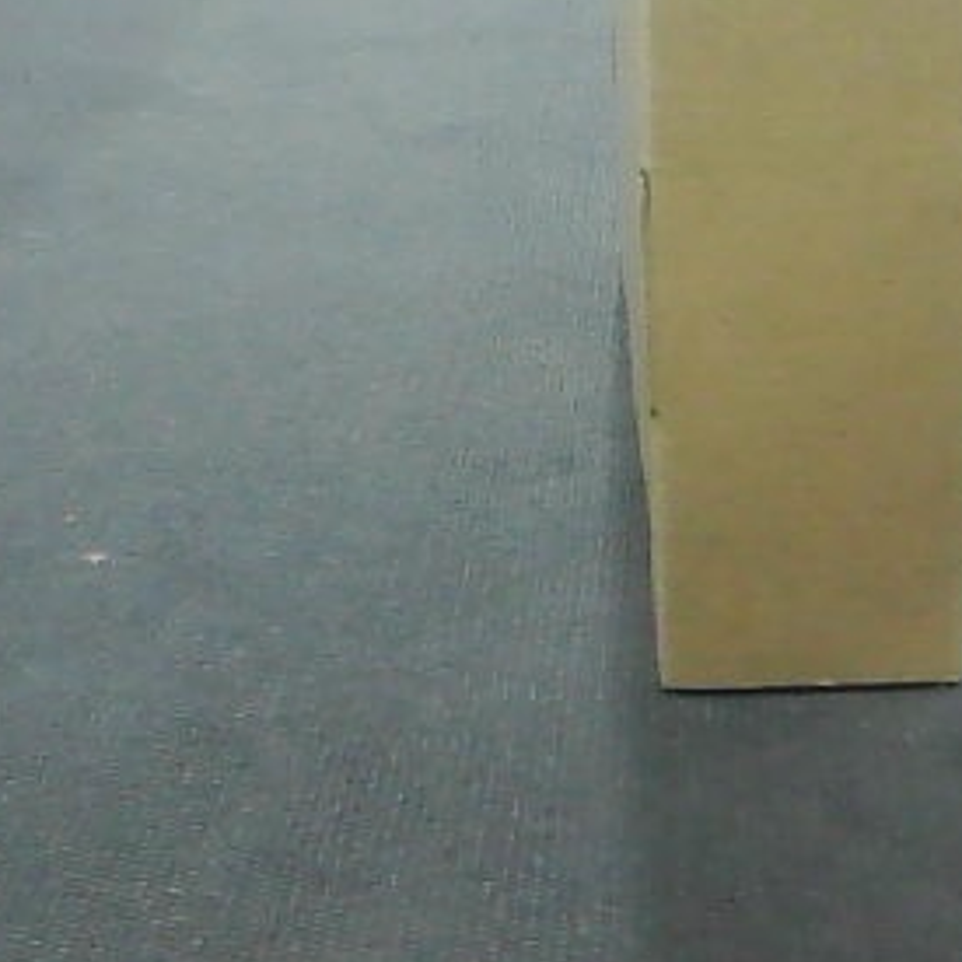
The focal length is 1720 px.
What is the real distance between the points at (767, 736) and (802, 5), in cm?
12.8
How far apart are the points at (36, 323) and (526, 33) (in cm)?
35.5
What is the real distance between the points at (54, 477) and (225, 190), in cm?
22.6
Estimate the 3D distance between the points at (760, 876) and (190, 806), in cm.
9.7
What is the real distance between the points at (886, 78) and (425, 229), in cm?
32.0
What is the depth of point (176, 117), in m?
0.682
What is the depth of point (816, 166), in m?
0.270
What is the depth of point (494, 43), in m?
0.773
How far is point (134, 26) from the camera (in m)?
0.812
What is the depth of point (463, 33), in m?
0.791
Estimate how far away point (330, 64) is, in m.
0.752
